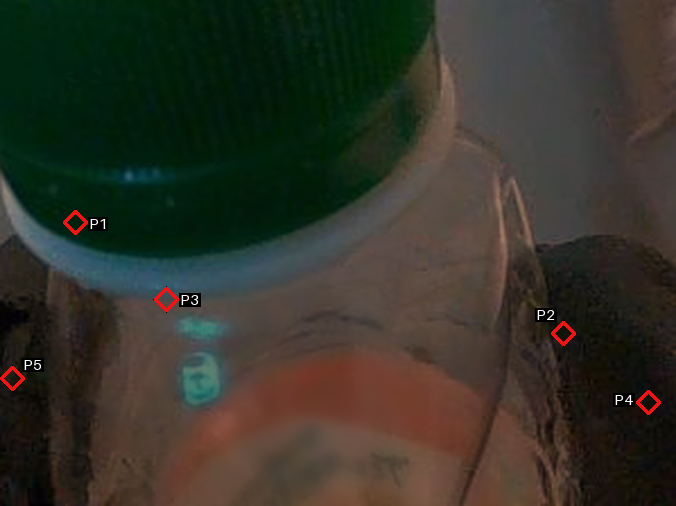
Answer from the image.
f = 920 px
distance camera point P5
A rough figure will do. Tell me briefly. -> The range from the camera to point P5 is 7 centimeters.
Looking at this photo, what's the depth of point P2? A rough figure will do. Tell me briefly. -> In camera coordinates, point P2 has a depth of 8 centimeters.
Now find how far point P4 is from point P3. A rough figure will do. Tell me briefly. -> The vector from point P3 to point P4 has a length of 4 centimeters.
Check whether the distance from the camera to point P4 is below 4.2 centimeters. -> No.
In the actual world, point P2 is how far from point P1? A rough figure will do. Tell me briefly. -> A string stretched from point P2 to point P1 would measure 5 centimeters.
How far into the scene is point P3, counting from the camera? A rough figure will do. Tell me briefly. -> Point P3 sits 7 centimeters from the camera.
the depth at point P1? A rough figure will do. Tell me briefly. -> In camera coordinates, point P1 has a depth of 6 centimeters.
